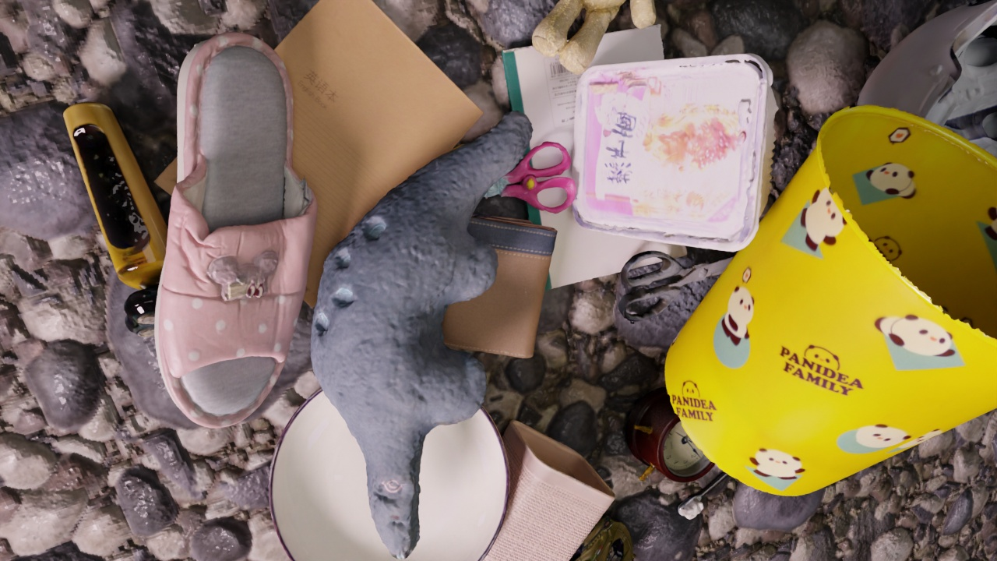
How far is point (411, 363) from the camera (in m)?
0.499
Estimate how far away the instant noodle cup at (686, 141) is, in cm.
56.2
